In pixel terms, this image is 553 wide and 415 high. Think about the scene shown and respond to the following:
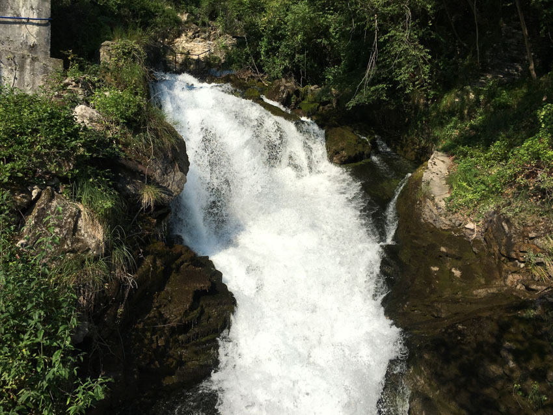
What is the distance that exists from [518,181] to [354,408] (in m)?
5.22

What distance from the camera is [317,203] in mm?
8594

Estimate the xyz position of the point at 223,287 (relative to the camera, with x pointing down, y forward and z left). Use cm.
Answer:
(143, 627, 95)

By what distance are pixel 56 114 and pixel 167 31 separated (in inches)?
518

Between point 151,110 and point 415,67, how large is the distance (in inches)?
308

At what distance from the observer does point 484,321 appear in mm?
5172

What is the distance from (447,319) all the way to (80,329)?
17.4ft

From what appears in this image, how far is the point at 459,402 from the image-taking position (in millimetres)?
4453

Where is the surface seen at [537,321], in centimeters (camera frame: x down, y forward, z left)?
(161, 492, -367)

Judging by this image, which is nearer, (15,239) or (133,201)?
(15,239)

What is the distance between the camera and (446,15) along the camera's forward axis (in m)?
10.3

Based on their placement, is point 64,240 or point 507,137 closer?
point 64,240

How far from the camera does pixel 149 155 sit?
20.3ft

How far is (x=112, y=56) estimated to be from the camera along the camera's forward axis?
842 cm

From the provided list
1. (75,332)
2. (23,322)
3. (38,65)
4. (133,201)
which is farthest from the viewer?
(38,65)

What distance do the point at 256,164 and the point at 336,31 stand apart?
20.9ft

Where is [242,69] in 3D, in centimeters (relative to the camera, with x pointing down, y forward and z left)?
(-592, 1495, 146)

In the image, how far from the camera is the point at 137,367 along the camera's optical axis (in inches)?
200

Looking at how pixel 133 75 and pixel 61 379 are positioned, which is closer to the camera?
pixel 61 379

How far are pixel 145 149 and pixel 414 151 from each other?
7950 mm

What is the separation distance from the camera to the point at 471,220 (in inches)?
281

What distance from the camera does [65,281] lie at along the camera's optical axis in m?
4.43

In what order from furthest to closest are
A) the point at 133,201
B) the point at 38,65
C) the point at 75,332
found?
1. the point at 38,65
2. the point at 133,201
3. the point at 75,332
